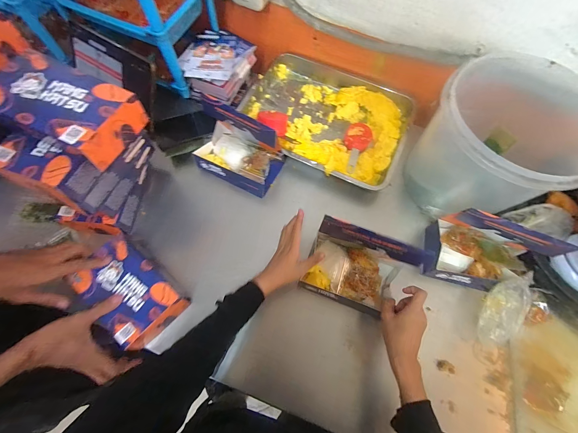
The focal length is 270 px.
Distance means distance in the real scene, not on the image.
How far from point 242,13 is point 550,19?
0.63m

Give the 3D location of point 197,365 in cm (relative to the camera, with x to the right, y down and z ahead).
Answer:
(-13.6, 22.3, 40.2)

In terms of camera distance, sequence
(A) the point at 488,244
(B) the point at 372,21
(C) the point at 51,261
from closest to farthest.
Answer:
(C) the point at 51,261 < (A) the point at 488,244 < (B) the point at 372,21

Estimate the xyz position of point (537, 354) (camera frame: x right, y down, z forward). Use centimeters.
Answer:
(44.8, 24.8, 48.5)

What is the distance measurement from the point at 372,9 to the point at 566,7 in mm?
312

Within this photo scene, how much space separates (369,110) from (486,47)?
0.812 feet

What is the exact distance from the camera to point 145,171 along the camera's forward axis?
60.2cm

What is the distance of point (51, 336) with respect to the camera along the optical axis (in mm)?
390

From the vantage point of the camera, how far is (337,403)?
1.625 feet

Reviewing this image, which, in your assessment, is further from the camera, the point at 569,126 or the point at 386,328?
the point at 569,126

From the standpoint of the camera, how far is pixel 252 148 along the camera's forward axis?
622 mm

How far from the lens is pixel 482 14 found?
48.3cm

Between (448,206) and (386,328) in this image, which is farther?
(448,206)

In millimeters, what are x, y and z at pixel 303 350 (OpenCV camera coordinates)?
(28, 261, 525)

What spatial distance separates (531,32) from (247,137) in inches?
21.92

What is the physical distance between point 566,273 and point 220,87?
81.2cm

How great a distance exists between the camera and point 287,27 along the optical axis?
2.290 ft

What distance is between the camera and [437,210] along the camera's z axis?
571 millimetres

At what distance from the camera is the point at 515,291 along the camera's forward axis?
0.48 meters

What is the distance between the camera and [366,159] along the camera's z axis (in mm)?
623

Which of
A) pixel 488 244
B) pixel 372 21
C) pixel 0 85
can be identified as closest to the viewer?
pixel 0 85

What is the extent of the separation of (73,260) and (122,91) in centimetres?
30.7

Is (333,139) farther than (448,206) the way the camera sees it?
Yes
